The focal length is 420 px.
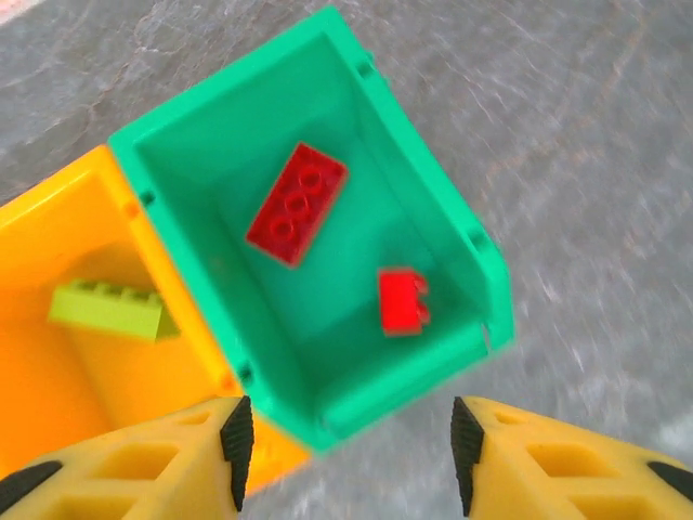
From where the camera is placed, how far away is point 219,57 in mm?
274

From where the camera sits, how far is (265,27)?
0.27 meters

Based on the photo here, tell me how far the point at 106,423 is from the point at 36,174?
0.548ft

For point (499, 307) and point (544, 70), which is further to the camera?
point (544, 70)

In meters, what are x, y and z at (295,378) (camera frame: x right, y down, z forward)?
(-0.029, 0.063, 0.220)

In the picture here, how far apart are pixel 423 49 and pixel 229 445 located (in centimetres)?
26.0

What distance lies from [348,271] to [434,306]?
0.06 m

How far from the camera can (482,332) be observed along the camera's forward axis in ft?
0.68

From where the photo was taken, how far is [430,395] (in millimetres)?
250

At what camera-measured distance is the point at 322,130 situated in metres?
0.26

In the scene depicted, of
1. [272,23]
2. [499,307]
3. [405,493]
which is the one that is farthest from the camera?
[272,23]

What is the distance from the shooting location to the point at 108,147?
192 millimetres

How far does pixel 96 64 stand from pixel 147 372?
205mm

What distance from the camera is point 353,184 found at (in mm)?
258

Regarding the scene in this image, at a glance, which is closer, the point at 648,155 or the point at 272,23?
the point at 648,155

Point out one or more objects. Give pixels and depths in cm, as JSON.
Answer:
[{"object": "orange bin", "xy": [65, 232], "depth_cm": 22.0}, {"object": "green bin", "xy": [357, 337], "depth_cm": 25.2}, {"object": "lime brick", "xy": [106, 307], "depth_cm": 23.0}]

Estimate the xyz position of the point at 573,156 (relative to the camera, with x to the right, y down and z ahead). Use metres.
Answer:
(0.135, -0.061, 0.255)

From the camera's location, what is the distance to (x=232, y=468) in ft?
0.26
